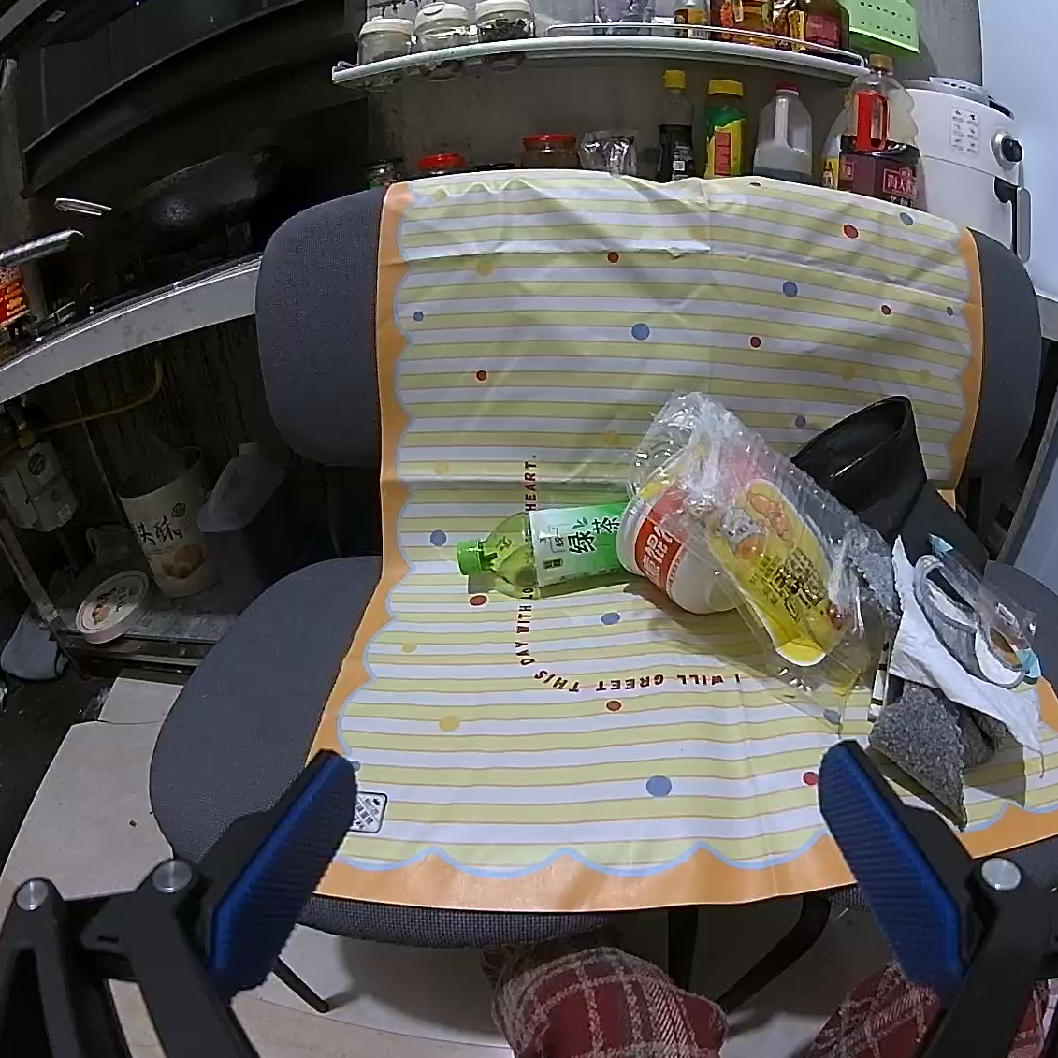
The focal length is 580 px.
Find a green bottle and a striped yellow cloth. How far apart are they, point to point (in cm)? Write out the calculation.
Green bottle: pixel (538, 550), depth ≈ 46.6 cm
Striped yellow cloth: pixel (600, 748), depth ≈ 35.8 cm
Offset across the image ≈ 14.2 cm
Depth offset = 46.6 − 35.8 = 10.8 cm
Straight-line distance = √(offset across the image² + depth offset²) = √(14.2² + 10.8²) = 17.8 cm
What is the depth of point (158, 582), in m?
1.02
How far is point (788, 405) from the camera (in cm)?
47.1
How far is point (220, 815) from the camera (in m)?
0.31
